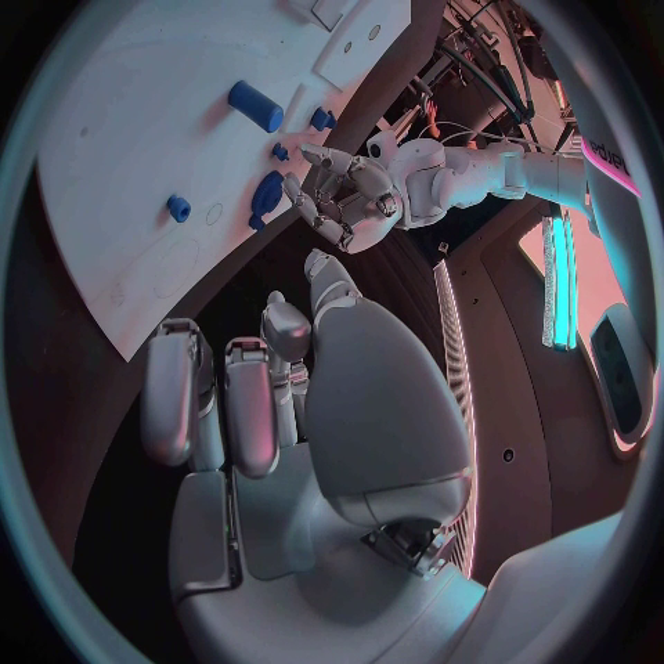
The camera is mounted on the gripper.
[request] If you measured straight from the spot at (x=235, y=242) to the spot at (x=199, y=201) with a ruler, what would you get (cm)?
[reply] 13 cm
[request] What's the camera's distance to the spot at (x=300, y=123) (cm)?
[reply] 17 cm
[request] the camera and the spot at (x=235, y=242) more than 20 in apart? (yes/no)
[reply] no
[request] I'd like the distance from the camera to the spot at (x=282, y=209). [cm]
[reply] 37 cm
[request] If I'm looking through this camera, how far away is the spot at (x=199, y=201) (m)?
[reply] 0.13 m
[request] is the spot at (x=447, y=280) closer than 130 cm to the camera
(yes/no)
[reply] no
